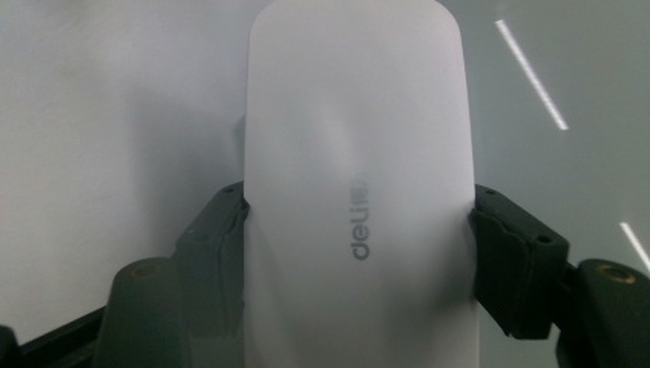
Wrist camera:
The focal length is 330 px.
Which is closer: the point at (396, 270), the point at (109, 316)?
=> the point at (109, 316)
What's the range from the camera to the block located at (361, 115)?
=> 88 mm
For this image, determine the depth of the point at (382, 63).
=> 90 mm
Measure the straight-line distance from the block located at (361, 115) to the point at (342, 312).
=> 50 mm
